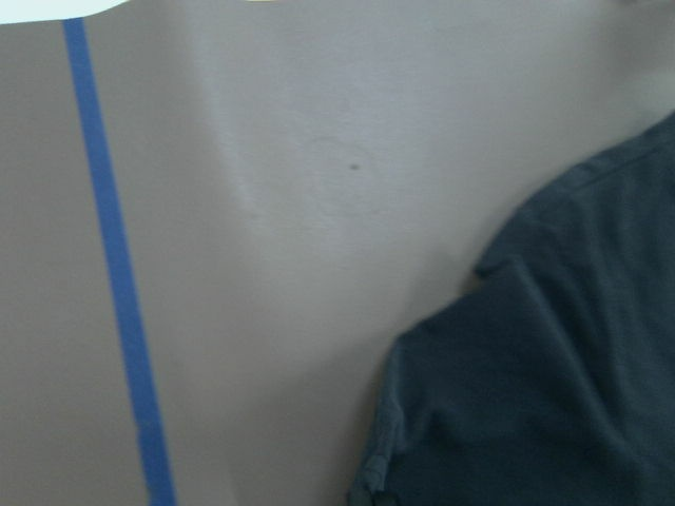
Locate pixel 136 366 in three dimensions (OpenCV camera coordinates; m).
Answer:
(-0.088, 0.048, 0.215)

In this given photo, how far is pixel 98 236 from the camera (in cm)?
23.0

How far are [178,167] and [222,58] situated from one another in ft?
0.251

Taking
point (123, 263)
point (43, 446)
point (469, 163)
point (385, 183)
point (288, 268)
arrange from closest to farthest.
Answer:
point (43, 446) < point (123, 263) < point (288, 268) < point (385, 183) < point (469, 163)

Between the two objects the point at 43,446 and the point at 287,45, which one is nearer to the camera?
the point at 43,446

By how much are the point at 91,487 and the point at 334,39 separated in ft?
0.907

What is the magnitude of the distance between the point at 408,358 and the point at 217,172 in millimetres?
137

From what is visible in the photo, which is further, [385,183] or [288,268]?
[385,183]

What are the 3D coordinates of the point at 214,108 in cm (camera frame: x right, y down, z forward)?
(-6.8, -8.2, 27.1)

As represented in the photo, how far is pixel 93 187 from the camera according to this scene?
23.7 cm

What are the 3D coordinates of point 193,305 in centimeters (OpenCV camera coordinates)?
(-6.8, 2.3, 23.1)

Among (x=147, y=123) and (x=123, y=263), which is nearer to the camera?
(x=123, y=263)

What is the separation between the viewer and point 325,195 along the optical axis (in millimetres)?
271

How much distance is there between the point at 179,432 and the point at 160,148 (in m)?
0.141

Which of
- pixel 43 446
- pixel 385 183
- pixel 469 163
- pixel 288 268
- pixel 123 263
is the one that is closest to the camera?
pixel 43 446

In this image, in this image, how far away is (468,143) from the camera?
0.313m

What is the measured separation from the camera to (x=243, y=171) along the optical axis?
0.262 m

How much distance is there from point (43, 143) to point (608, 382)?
29.4 cm

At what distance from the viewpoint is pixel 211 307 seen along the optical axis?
0.765ft

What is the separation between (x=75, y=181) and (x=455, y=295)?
0.201m

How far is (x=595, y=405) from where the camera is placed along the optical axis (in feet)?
0.732

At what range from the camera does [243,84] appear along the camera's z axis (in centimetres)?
28.1

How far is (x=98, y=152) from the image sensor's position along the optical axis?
244 mm
